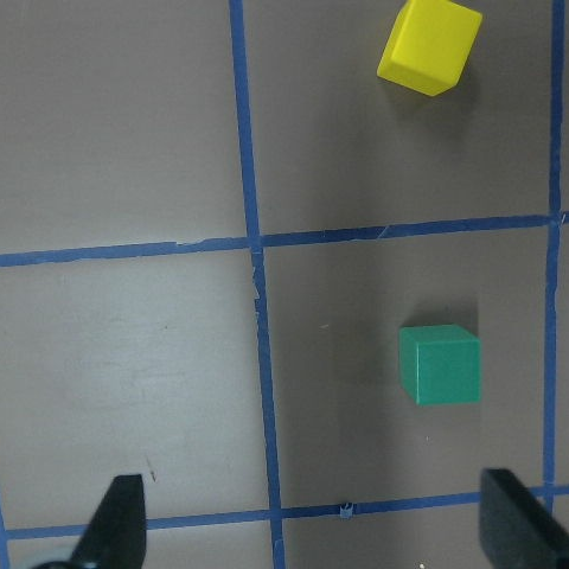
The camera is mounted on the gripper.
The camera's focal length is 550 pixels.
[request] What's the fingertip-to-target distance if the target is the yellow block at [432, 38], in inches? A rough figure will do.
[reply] Approximately 13 in.
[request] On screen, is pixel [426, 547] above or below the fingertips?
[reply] Below.
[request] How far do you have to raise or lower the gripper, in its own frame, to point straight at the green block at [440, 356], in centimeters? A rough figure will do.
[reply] Down: 2 cm.
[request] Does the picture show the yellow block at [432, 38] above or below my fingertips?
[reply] Above.
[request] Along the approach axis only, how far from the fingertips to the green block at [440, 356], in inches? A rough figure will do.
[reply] Approximately 10 in.
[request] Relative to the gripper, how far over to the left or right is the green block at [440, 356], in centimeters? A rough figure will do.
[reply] Right: 12 cm.
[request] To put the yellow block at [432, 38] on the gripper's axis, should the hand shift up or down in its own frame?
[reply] Up.
